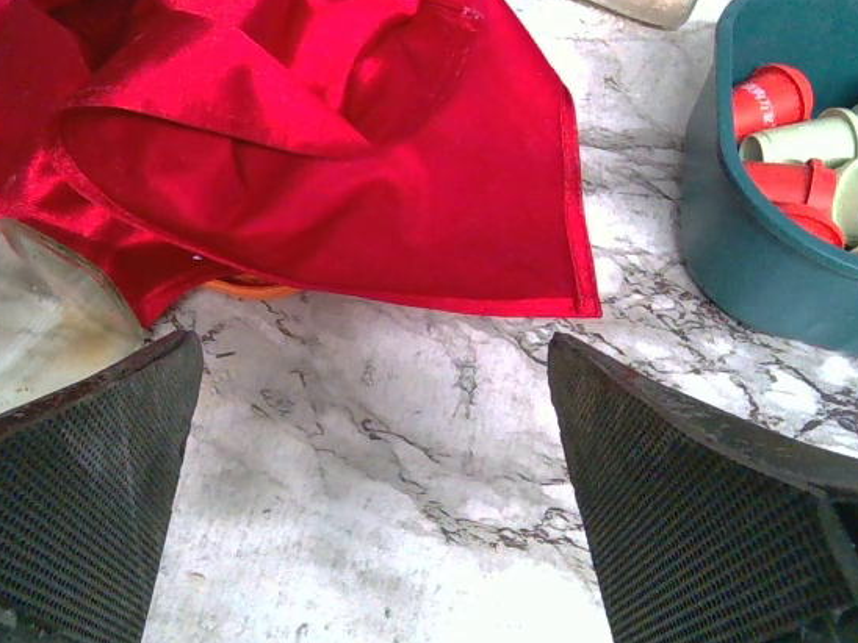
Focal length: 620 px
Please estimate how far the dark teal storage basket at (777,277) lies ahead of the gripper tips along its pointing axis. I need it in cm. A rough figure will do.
About 5 cm.
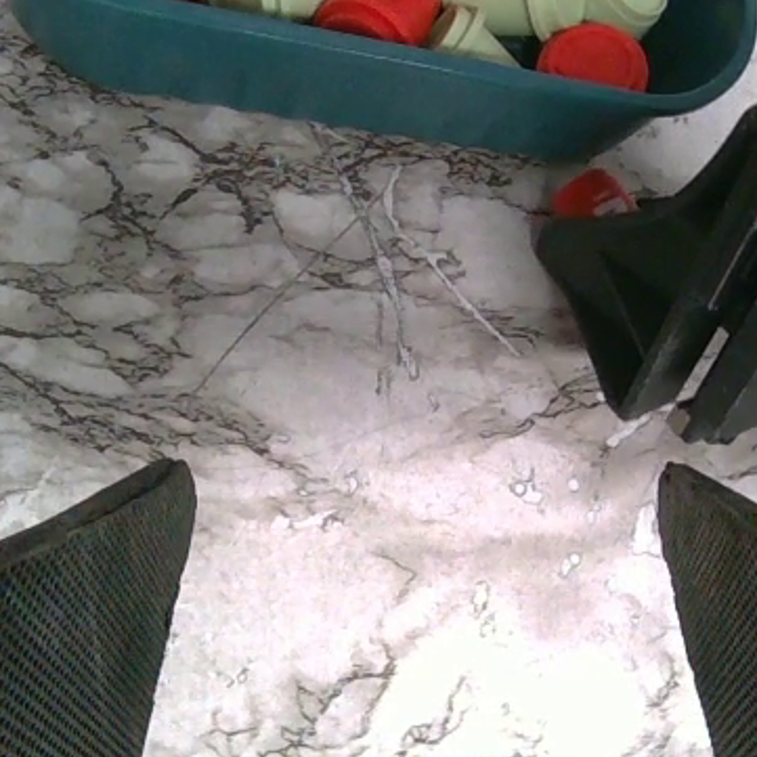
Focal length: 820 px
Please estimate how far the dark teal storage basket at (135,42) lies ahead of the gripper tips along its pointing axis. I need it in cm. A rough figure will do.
About 13 cm.
